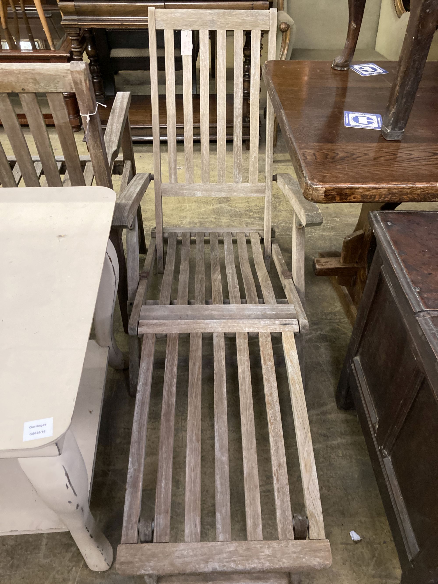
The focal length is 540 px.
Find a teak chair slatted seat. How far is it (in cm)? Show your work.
Pixel: (219, 323)
Opposite edges: (215, 12), (219, 580)
Size in the image = sqrt((219 - 215)^2 + (580 - 12)^2) = 568 px
Physical size ≈ 125.0 cm
Depth = focal length * physical size / size in the image = 540 * 125.0 / 568 = 118.8 cm
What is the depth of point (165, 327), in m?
1.205
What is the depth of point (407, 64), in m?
0.887
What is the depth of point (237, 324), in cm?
120.2
